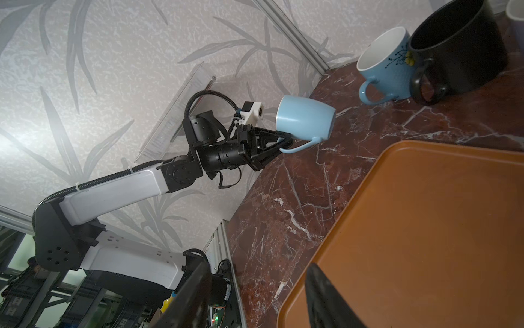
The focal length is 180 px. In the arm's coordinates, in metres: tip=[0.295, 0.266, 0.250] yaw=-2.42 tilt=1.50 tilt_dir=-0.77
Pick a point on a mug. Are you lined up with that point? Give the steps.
Mug: at (304, 117)
Going straight down, the gripper lands: below the picture
Offset right in the picture ≈ 0.045 m
Offset up in the picture ≈ 0.288 m
Picture right, in the arm's axes = (cos(yaw), sin(yaw)) = (cos(-2.42), sin(-2.42)) = (-0.751, -0.661)
Picture up, in the arm's axes = (-sin(yaw), cos(yaw)) = (0.661, -0.751)
Move = offset right × picture right + offset up × picture up = 0.045 × (-0.751, -0.661) + 0.288 × (0.661, -0.751) = (0.157, -0.246) m
Target = tip + move = (0.295, 0.266) + (0.157, -0.246) = (0.452, 0.020) m
Length of the move = √(0.157² + (-0.246)²) = 0.292 m
Lined up (within 0.02 m)? 0.292 ≥ 0.02, so no
